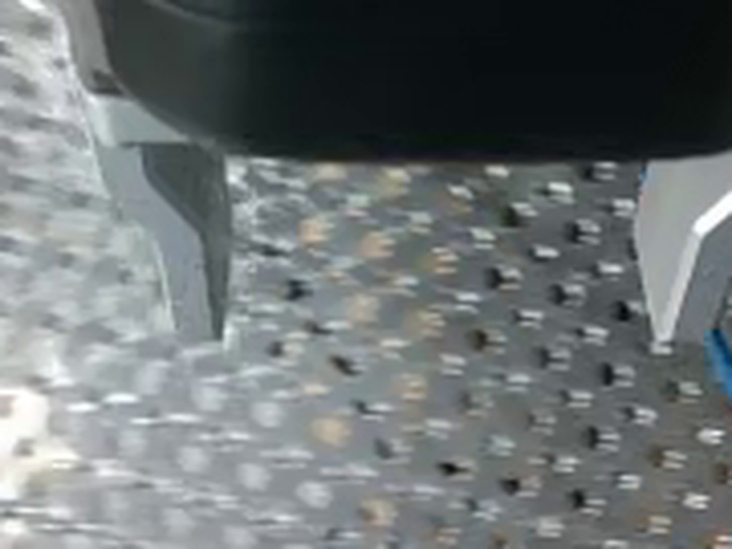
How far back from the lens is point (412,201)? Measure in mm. roughly 385 millimeters
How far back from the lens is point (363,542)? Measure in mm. roughly 380 millimeters
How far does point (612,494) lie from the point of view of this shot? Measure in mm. roughly 377 millimeters
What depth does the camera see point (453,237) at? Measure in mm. roughly 383 millimeters
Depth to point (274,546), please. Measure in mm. roughly 382 millimeters
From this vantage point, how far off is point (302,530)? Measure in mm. roughly 381 millimeters
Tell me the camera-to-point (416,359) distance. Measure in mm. roughly 382 millimeters
